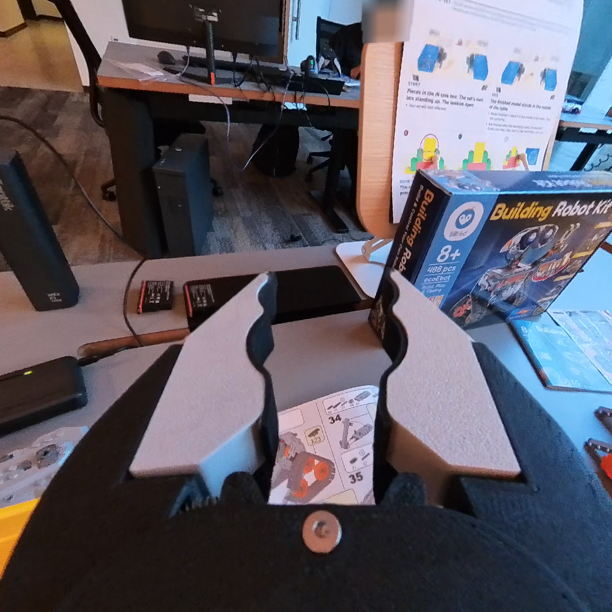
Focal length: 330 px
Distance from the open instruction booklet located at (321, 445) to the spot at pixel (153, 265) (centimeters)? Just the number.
37.4
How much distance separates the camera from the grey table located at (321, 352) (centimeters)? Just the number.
42.9
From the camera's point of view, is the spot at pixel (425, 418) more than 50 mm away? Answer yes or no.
yes
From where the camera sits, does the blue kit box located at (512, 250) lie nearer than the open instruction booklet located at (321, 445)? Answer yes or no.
no
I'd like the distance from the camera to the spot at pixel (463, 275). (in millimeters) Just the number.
381
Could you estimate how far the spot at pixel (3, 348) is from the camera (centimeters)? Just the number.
39.2
